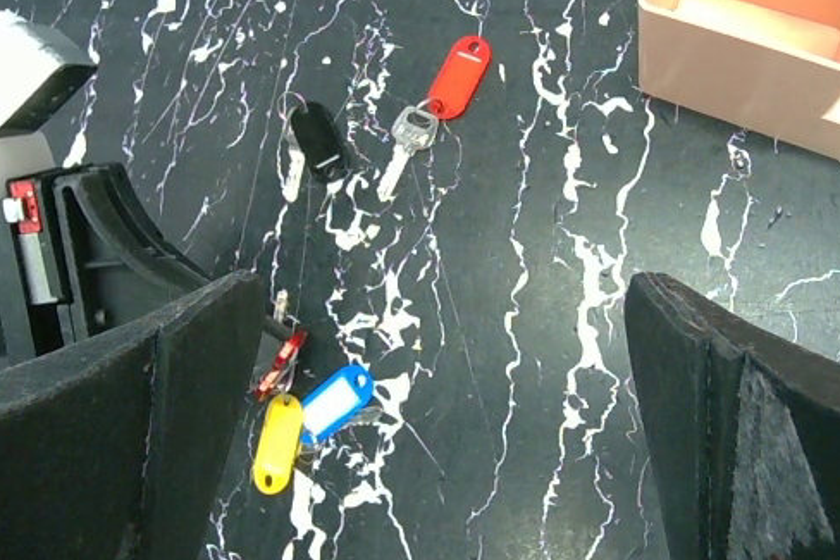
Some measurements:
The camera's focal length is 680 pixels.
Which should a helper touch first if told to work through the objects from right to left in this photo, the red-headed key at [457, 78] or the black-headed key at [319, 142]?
the red-headed key

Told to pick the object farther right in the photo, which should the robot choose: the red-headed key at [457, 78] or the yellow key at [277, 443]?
the red-headed key

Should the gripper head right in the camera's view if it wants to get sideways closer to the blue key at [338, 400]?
no

